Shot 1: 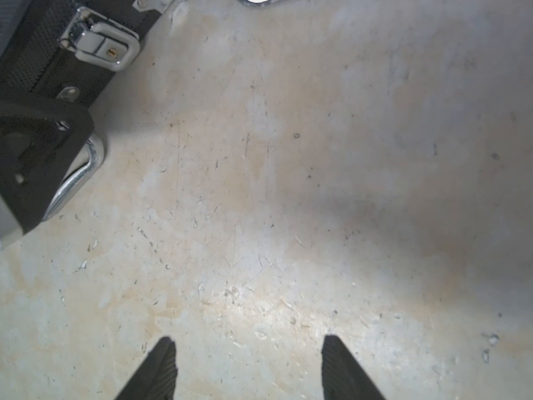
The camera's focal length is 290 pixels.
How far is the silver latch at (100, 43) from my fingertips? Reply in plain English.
Straight-line range from the fingertips to the silver latch at (100, 43): 15.7 cm.
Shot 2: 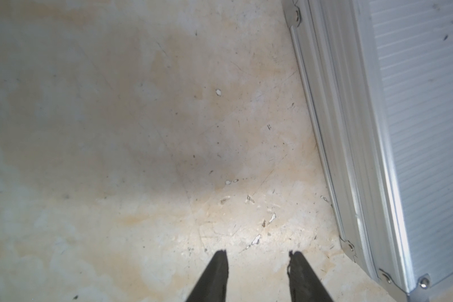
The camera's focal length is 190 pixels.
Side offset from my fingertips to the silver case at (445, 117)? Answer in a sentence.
The lateral move that lines the hand up with the silver case at (445, 117) is 11.0 cm right.
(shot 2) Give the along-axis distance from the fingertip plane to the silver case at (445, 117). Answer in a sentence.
Measured along the approach axis, the fingertips are short of the silver case at (445, 117) by 3.9 cm.
